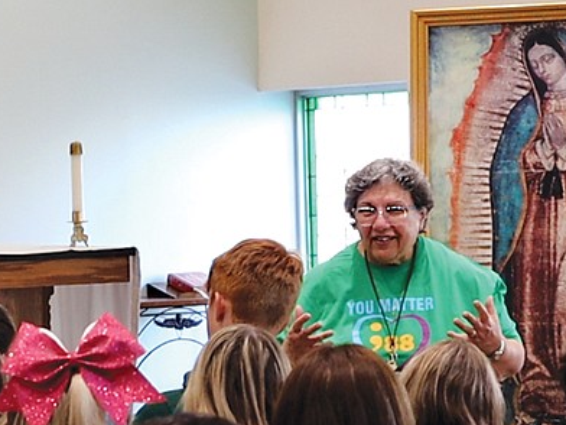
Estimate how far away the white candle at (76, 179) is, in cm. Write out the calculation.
Endpoints: (75, 141), (77, 226)
Physical span ≈ 32.4 cm
Apparent span = sqrt((77 - 75)^2 + (226 - 141)^2) = 85 px
Focal length ≈ 1680 px
Depth = focal length * physical span / apparent span = 1680 * 32.4 / 85 = 640.4 cm
